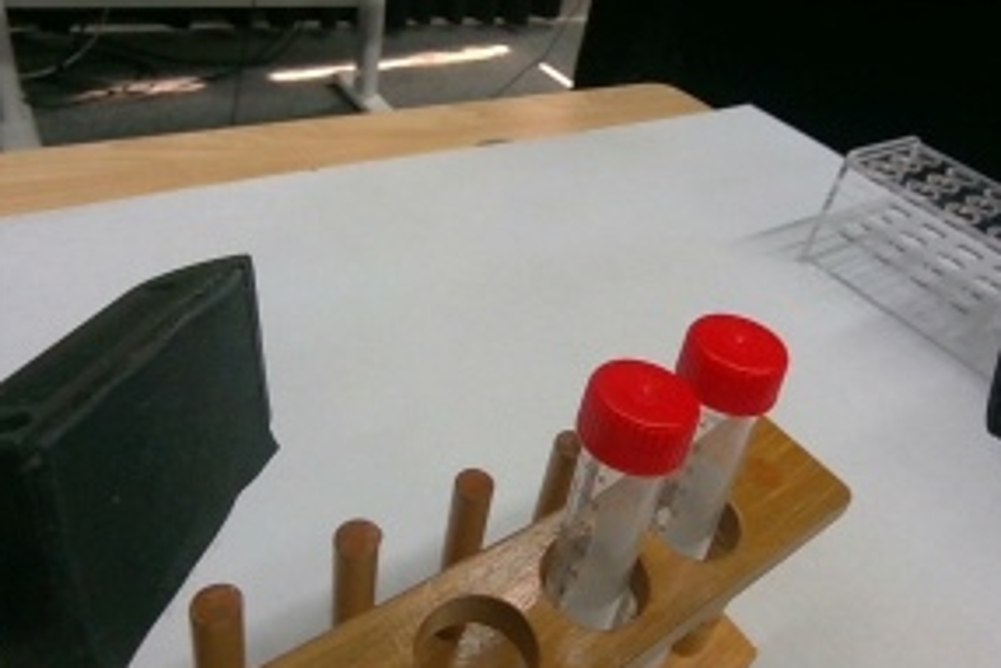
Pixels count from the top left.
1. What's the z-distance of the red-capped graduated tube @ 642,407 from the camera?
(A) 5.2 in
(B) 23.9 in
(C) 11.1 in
A
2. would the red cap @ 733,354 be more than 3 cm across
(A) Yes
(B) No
B
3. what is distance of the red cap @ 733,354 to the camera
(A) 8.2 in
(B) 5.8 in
B
